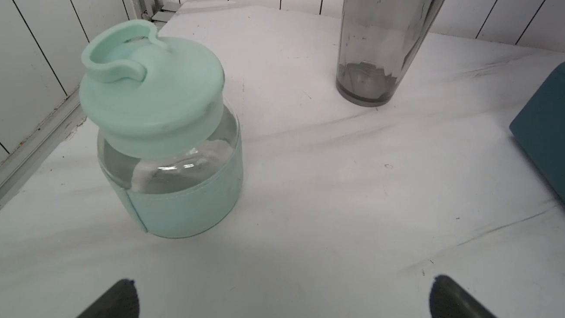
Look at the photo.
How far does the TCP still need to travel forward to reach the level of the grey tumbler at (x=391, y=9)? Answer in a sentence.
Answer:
The gripper's remaining advance to be level with the grey tumbler at (x=391, y=9) is 6.3 inches.
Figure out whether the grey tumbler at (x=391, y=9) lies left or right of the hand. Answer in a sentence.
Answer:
To line up with the grey tumbler at (x=391, y=9), the gripper must shift right.
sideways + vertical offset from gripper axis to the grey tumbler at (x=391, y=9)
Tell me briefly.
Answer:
Move 3.3 inches right and 2.4 inches up.
